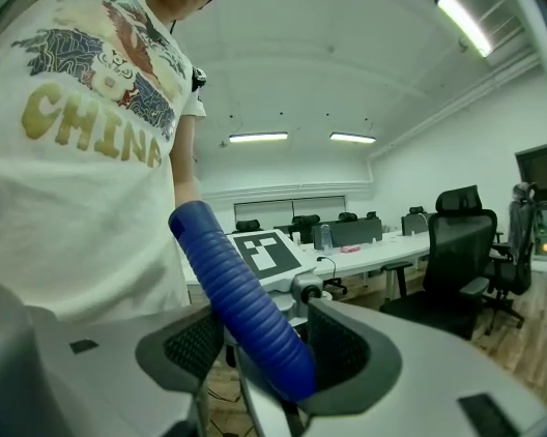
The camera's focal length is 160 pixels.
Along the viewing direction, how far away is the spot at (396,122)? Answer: Roughly 10.6 feet.
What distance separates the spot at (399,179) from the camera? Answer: Roughly 11.8 feet.
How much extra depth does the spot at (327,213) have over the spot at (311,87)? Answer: Roughly 8.1 feet.
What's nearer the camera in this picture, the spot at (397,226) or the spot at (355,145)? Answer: The spot at (397,226).
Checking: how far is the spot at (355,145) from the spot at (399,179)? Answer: Roughly 5.7 feet.
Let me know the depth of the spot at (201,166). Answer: Roughly 14.2 feet.
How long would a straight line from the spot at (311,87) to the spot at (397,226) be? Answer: Roughly 13.3 feet.
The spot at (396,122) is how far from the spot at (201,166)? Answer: Roughly 18.3 feet.
